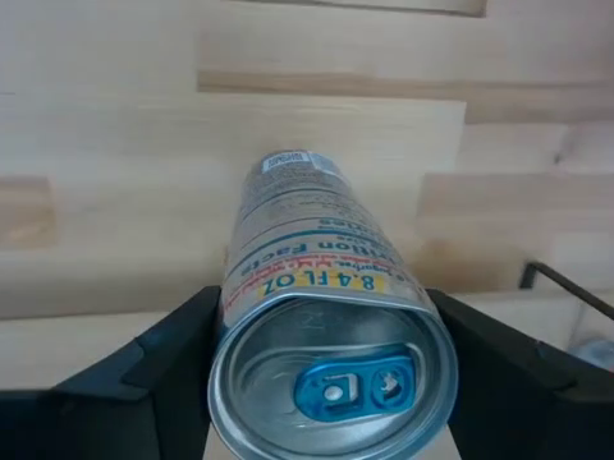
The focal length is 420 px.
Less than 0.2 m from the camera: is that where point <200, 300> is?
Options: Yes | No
Yes
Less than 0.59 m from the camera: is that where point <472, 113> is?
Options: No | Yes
Yes
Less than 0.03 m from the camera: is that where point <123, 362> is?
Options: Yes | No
No
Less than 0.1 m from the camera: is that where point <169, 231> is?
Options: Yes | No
No
